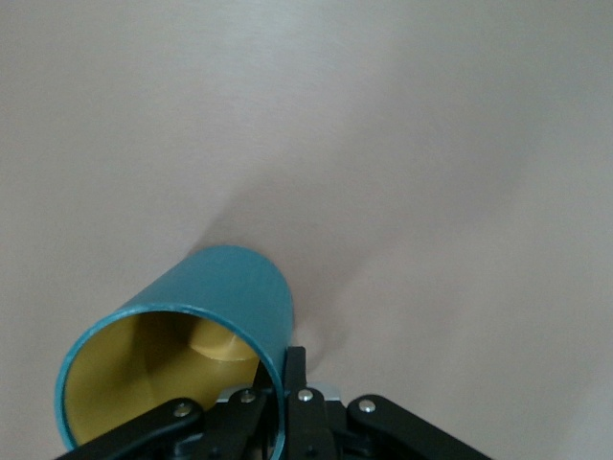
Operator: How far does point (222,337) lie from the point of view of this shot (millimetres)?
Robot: 213 millimetres
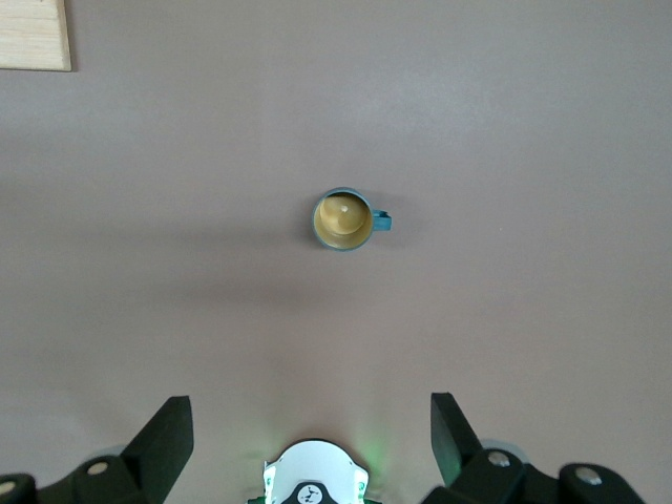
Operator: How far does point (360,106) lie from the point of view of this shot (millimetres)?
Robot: 588 millimetres
